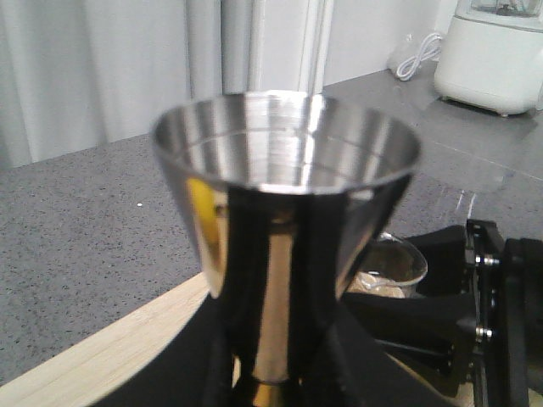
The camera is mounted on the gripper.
Which one is more distant from the lens: the steel jigger at (x=283, y=220) or the surface at (x=97, y=227)? Use a full sentence.
Of the steel jigger at (x=283, y=220) and the surface at (x=97, y=227), the one farther from the camera is the surface at (x=97, y=227).
What distance separates the surface at (x=253, y=99) from the steel jigger at (x=283, y=220)? No need to be exact. Use a full sentence.
The distance from the surface at (x=253, y=99) to the steel jigger at (x=283, y=220) is 0.06 meters.
What is the distance between the camera and the surface at (x=424, y=219)? No need to be exact. Use a full sentence.
The image puts the surface at (x=424, y=219) at a depth of 0.49 meters.
